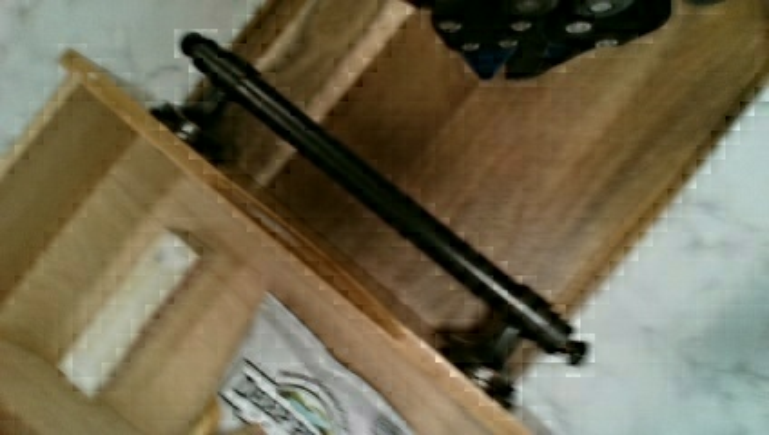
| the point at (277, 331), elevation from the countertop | 1.8 in |
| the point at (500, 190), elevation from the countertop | 0.7 in |
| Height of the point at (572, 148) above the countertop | 0.7 in |
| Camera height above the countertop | 16.1 in |
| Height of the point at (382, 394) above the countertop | 1.1 in |
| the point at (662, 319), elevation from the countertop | 0.0 in |
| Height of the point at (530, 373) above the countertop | 0.0 in |
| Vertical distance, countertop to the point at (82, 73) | 4.5 in |
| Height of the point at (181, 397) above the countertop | 1.1 in |
